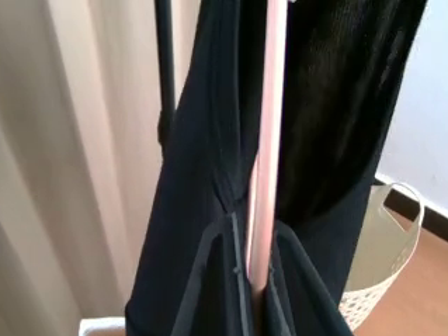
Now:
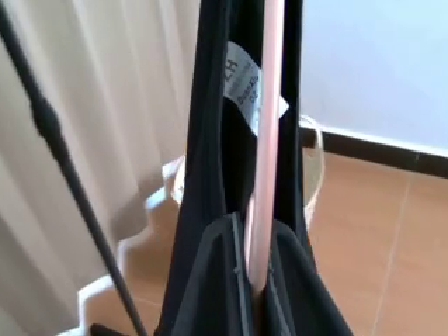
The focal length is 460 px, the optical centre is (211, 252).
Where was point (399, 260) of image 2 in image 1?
out of view
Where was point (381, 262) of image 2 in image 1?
out of view
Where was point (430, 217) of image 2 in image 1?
out of view
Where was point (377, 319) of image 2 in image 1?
out of view
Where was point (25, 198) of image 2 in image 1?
[121, 185]
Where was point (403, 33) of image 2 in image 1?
out of view
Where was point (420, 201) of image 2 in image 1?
out of view
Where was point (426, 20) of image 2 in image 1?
out of view
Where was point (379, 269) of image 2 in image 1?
out of view
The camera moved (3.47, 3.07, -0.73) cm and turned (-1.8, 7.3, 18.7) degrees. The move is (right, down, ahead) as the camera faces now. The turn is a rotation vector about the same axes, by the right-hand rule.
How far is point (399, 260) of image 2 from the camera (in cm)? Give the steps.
Match in image 1: out of view, so can't triangulate
Depth ≈ 141.0 cm
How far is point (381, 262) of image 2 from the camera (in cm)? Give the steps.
Match in image 1: out of view, so can't triangulate
Depth ≈ 141.2 cm
